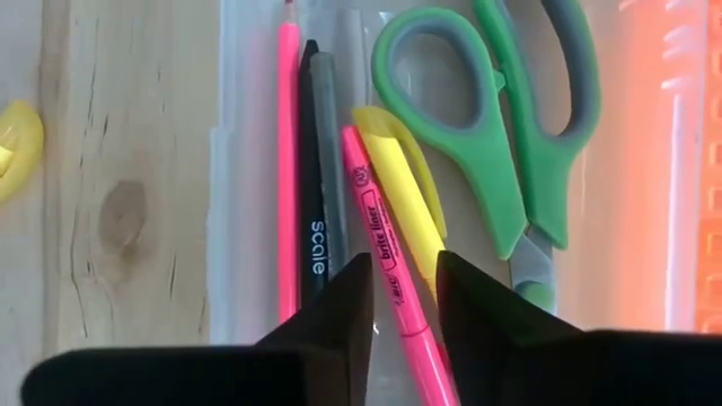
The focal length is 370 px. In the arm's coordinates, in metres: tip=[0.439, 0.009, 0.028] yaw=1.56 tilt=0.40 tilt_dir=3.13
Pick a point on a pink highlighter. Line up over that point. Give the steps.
Pink highlighter: at (384, 259)
Spot straight below the gripper: (399, 260)
Error right in the image ≈ -0.005 m
Error up in the image ≈ 0.000 m
Image right, in the arm's axes = (cos(yaw), sin(yaw)) = (cos(1.56), sin(1.56)) = (0.011, 1.000)
Image up, in the arm's axes = (-sin(yaw), cos(yaw)) = (-1.000, 0.011)
Move = error right × image right + error up × image up = -0.005 × (0.011, 1.000) + 0.000 × (-1.000, 0.011) = (0.000, -0.005) m
Goal = tip + move = (0.439, 0.009) + (0.000, -0.005) = (0.439, 0.004) m
Length of the move = √(0.000² + (-0.005)²) = 0.005 m
Lined up before the move (within 0.02 m)? 0.005 < 0.02, so yes
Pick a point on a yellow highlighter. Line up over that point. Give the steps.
Yellow highlighter: at (408, 193)
Spot straight below the gripper: (399, 260)
Error right in the image ≈ 0.003 m
Error up in the image ≈ 0.023 m
Image right, in the arm's axes = (cos(yaw), sin(yaw)) = (cos(1.56), sin(1.56)) = (0.011, 1.000)
Image up, in the arm's axes = (-sin(yaw), cos(yaw)) = (-1.000, 0.011)
Move = error right × image right + error up × image up = 0.003 × (0.011, 1.000) + 0.023 × (-1.000, 0.011) = (-0.023, 0.003) m
Goal = tip + move = (0.439, 0.009) + (-0.023, 0.003) = (0.416, 0.012) m
Length of the move = √((-0.023)² + 0.003²) = 0.023 m
Lined up before the move (within 0.02 m)? 0.023 ≥ 0.02, so no
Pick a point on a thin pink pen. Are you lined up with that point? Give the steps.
Thin pink pen: at (289, 169)
Spot straight below the gripper: (399, 260)
Error right in the image ≈ -0.038 m
Error up in the image ≈ 0.032 m
Image right, in the arm's axes = (cos(yaw), sin(yaw)) = (cos(1.56), sin(1.56)) = (0.011, 1.000)
Image up, in the arm's axes = (-sin(yaw), cos(yaw)) = (-1.000, 0.011)
Move = error right × image right + error up × image up = -0.038 × (0.011, 1.000) + 0.032 × (-1.000, 0.011) = (-0.032, -0.038) m
Goal = tip + move = (0.439, 0.009) + (-0.032, -0.038) = (0.407, -0.029) m
Length of the move = √((-0.032)² + (-0.038)²) = 0.050 m
Lined up (within 0.02 m)? 0.050 ≥ 0.02, so no
